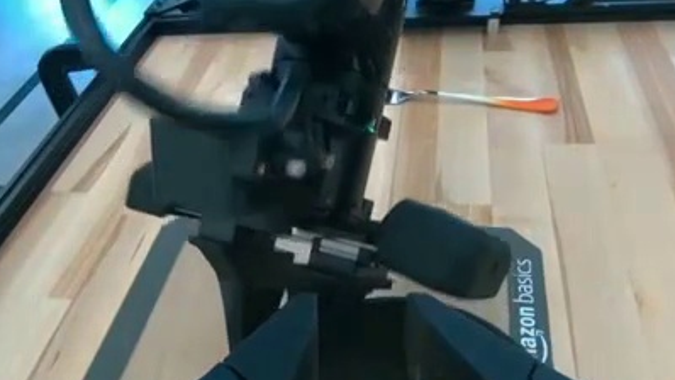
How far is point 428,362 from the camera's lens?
90 millimetres

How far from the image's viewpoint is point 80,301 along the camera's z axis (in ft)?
1.322

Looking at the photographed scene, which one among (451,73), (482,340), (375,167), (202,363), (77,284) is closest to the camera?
(482,340)

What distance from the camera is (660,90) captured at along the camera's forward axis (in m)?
0.520

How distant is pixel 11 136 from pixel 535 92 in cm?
219.4

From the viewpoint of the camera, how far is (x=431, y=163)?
0.477 meters

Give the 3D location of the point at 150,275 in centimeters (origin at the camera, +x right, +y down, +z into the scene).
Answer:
(-14.5, 6.6, 41.5)

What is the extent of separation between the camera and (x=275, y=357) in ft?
0.245

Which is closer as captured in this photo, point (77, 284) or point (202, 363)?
point (202, 363)

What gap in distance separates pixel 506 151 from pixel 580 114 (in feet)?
0.281

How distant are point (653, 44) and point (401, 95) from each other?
10.36 inches

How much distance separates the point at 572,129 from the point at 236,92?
334 mm

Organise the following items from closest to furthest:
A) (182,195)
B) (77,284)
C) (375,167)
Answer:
(182,195), (77,284), (375,167)

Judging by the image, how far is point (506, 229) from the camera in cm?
41.5

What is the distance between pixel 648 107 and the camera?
503mm

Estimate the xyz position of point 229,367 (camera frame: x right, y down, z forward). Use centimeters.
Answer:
(-1.4, 2.4, 7.1)

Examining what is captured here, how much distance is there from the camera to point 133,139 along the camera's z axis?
54.9cm

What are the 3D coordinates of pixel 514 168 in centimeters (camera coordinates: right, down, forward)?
(14.6, -1.7, 46.3)

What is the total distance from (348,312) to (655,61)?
0.441 meters

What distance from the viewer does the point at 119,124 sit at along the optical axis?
0.572 m

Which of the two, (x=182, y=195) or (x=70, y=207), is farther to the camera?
(x=70, y=207)

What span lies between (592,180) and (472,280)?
0.283 m

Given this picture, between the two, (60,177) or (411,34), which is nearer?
(60,177)
